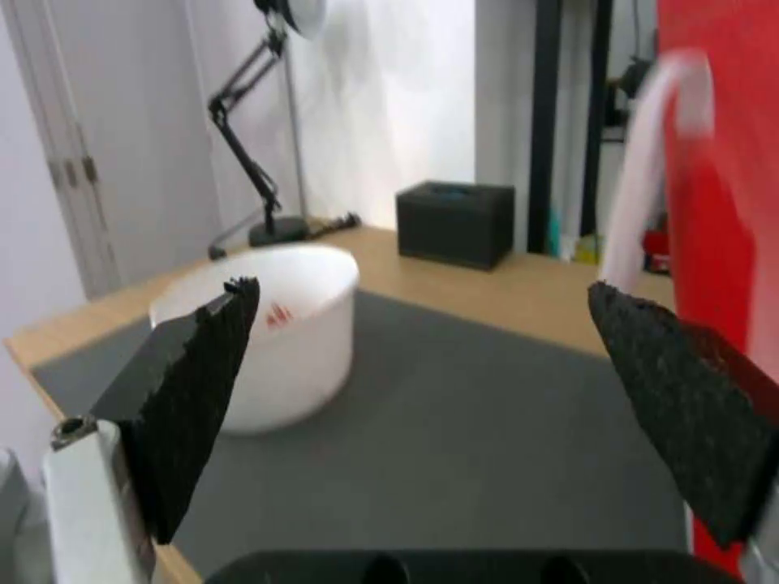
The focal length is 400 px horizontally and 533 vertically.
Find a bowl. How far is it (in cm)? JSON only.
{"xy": [296, 366], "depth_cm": 39.5}
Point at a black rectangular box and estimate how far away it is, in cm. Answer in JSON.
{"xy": [450, 221], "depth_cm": 73.2}
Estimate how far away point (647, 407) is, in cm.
9.6
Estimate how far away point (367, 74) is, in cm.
91.5
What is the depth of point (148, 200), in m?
1.124
